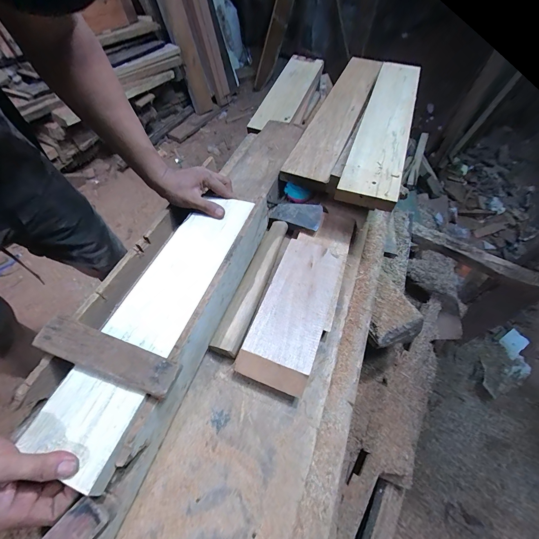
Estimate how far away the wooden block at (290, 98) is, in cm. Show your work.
Opposite edges: (304, 57), (254, 132)
True size ≈ 26.8 cm
Apparent size = √((304 − 254)² + (132 − 57)²) = 90 px
Focal length ≈ 290 px
Depth = focal length × true size ÷ apparent size = 290 × 26.8 ÷ 90 = 86.4 cm
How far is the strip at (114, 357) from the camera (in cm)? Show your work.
Opposite edges: (40, 330), (171, 385)
True size ≈ 17.1 cm
Apparent size = √((171 − 40)² + (385 − 330)²) = 142 px
Depth = focal length × true size ÷ apparent size = 290 × 17.1 ÷ 142 = 34.9 cm
